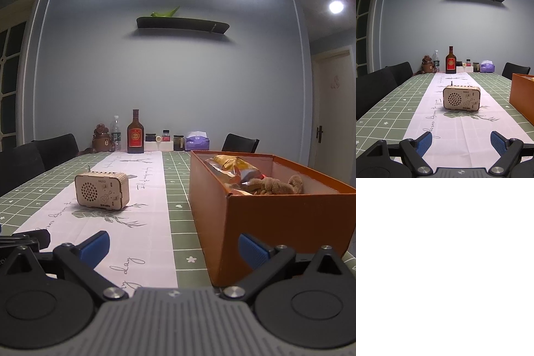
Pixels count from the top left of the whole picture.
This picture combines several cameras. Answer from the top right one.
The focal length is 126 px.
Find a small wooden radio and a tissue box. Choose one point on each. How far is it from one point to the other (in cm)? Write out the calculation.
Small wooden radio: pixel (461, 99), depth ≈ 38.2 cm
Tissue box: pixel (487, 67), depth ≈ 119.7 cm
Difference across the image ≈ 43.8 cm
Depth difference = 119.7 - 38.2 = 81.5 cm
Distance = sqrt(difference across the image^2 + depth difference^2) = sqrt(43.8^2 + 81.5^2) = 92.5 cm
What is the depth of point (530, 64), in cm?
132.7
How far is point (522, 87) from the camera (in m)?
0.363
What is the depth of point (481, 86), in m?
0.685
